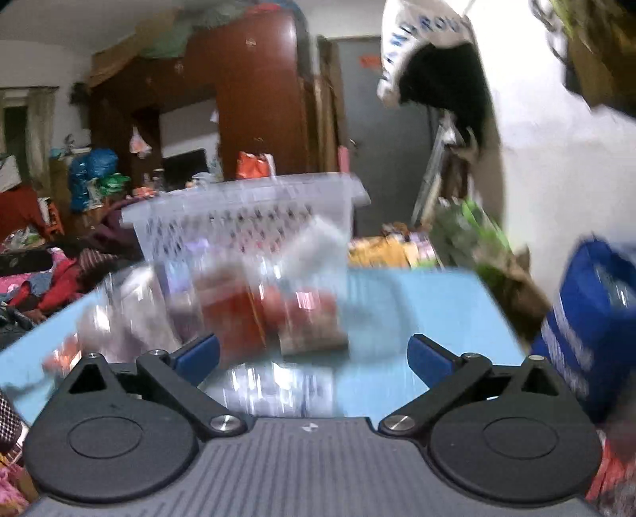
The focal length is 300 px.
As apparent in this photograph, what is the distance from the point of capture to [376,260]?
100.4cm

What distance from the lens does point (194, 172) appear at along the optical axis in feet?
9.178

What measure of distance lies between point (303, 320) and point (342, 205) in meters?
0.116

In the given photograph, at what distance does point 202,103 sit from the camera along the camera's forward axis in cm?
267.4

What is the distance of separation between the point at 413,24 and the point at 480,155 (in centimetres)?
67.8

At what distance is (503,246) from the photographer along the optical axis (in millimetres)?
808

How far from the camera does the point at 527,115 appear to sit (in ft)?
2.208

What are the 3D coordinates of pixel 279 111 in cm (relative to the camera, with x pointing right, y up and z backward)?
(-29.4, 127.5, -220.0)

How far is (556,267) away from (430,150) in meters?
2.080

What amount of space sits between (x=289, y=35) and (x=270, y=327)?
103.12 inches

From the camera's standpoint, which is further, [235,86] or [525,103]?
[235,86]

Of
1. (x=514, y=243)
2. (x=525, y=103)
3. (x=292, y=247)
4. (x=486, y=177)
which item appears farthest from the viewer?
(x=486, y=177)

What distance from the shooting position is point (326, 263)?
1.009 ft

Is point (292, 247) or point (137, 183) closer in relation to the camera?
point (292, 247)

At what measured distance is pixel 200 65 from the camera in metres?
2.140

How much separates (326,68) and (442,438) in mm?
3072

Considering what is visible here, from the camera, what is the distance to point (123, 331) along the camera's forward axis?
19.8 cm

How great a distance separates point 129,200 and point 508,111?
1.549 metres

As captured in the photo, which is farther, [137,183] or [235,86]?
[137,183]

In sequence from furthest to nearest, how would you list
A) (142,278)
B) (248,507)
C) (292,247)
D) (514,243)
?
(514,243) → (292,247) → (142,278) → (248,507)

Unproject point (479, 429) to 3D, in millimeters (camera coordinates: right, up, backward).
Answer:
(34, -34, -48)

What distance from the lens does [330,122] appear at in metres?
2.500

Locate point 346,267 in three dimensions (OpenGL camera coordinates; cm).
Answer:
(3.5, -0.2, -32.5)
